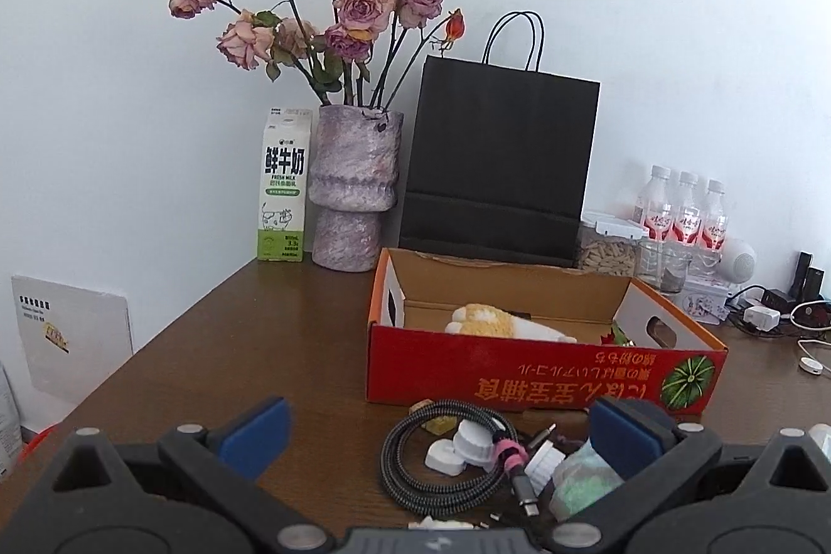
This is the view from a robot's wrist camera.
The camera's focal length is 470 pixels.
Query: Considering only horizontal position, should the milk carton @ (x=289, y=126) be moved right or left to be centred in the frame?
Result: right
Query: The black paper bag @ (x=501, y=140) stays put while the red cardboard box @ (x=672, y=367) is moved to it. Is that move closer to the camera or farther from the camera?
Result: farther
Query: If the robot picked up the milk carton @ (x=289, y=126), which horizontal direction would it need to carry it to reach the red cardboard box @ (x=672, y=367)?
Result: right
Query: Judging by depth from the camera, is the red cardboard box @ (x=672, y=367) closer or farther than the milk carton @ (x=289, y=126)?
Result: closer
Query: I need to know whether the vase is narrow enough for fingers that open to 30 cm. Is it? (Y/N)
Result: Y
